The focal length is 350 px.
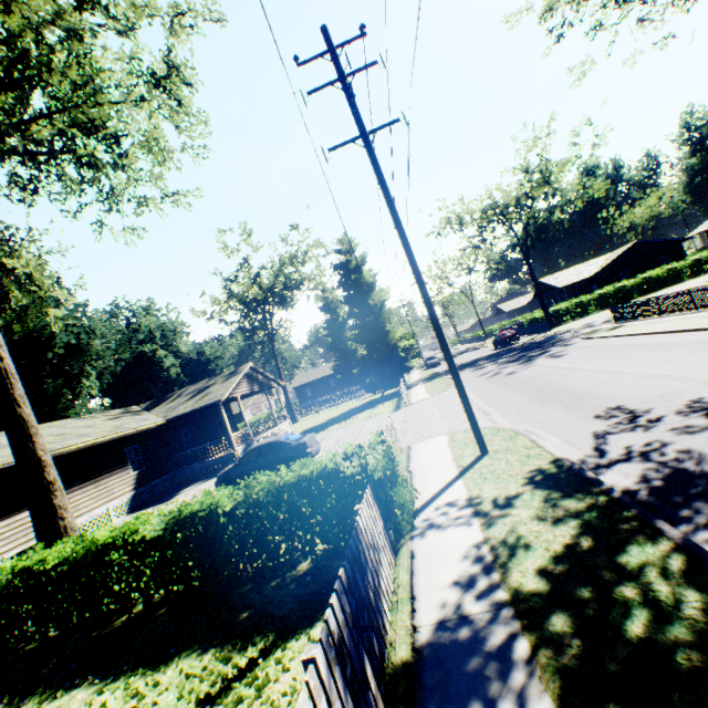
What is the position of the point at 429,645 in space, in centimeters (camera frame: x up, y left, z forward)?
(-313, -81, 380)

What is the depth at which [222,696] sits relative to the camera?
4172mm

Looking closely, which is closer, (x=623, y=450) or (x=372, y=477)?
(x=372, y=477)

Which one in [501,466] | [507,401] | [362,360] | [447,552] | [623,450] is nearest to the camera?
[447,552]

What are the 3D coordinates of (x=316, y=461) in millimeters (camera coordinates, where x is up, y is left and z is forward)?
(-1923, 661, 6312)

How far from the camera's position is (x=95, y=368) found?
31531 millimetres

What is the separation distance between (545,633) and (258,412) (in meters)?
67.6

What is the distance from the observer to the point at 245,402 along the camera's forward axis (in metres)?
66.7

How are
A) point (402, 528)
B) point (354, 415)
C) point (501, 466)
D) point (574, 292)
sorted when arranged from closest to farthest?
point (402, 528), point (501, 466), point (354, 415), point (574, 292)

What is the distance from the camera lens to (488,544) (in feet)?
16.9

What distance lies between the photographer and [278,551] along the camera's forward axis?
636cm

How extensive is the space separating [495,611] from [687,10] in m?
23.3

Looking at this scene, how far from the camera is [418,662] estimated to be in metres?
3.65

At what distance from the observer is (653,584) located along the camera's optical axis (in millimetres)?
3545

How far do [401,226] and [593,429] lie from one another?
6.70m

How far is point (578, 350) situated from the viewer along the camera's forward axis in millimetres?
20000

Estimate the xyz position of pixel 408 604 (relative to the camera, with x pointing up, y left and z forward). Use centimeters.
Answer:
(-320, -70, 452)

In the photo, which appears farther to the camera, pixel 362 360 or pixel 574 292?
pixel 574 292

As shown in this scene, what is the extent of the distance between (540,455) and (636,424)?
7.25 ft

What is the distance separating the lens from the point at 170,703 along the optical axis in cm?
447

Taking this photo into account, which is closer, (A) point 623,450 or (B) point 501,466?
(A) point 623,450

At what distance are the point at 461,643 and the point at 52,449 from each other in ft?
63.0

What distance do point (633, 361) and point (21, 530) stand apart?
25.3m
